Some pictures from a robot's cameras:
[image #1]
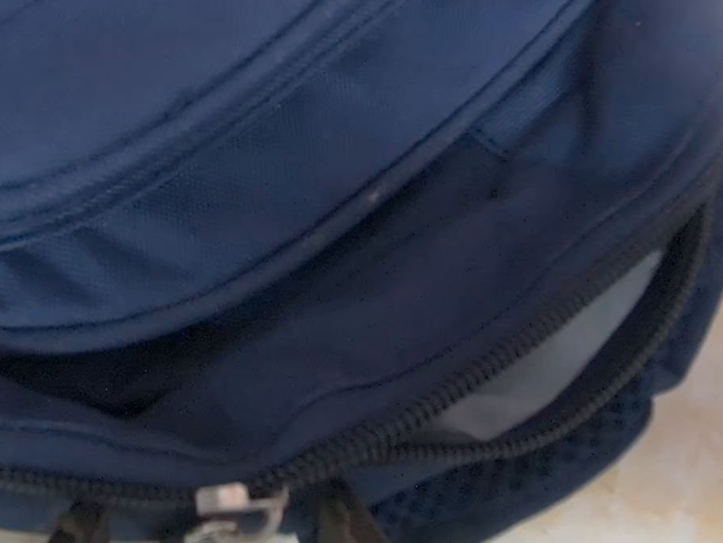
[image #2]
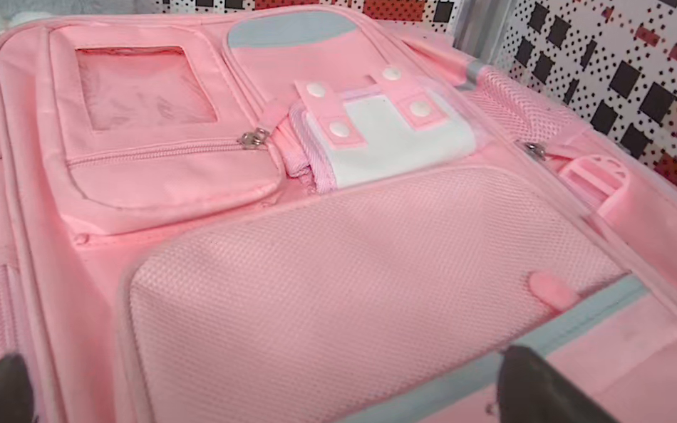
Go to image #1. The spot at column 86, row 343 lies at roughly 95 millimeters from the camera.
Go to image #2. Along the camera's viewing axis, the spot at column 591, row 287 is 230 millimeters out.
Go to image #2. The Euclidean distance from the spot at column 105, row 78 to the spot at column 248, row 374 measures 187 millimeters.
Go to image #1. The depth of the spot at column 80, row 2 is 78 millimeters.
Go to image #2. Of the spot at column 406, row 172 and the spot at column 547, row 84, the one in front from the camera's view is the spot at column 406, row 172.
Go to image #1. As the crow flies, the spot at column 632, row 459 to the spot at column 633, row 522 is 15 millimeters.
